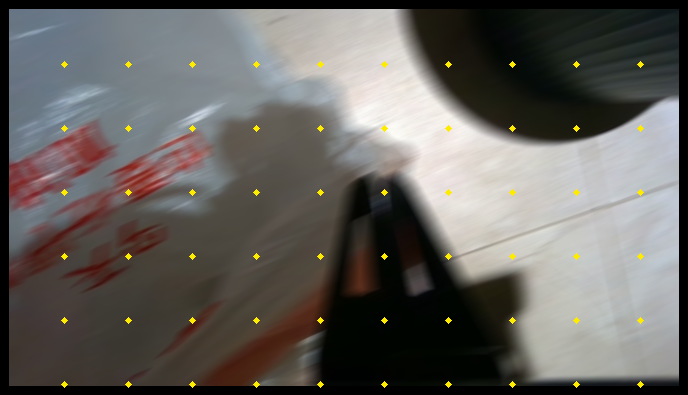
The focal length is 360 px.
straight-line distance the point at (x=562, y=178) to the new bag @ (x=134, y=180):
338 millimeters.
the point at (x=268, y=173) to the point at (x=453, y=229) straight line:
194 millimeters.
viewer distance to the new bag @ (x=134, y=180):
191 millimeters.
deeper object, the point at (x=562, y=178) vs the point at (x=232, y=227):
The point at (x=562, y=178).
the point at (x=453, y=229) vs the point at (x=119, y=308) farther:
The point at (x=453, y=229).
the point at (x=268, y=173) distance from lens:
206 millimeters.
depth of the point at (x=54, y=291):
180 millimeters.
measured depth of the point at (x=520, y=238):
333 millimeters.
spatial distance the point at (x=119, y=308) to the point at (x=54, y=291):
31 millimeters.
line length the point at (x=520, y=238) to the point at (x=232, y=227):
264 millimeters.
